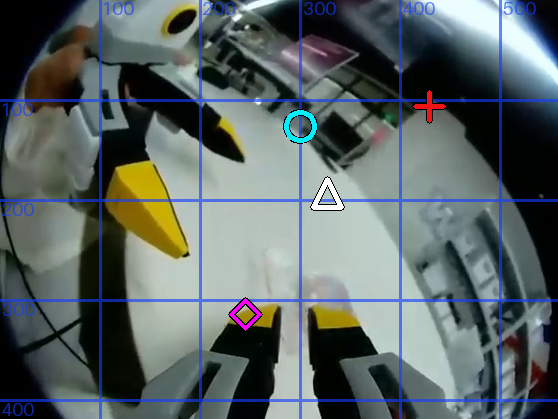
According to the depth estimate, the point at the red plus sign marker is 207.9 centimetres from the camera.
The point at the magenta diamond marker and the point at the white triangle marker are 42.5 centimetres apart.
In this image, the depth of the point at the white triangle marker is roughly 47.9 centimetres.
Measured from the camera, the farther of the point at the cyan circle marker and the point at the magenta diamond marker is the point at the cyan circle marker.
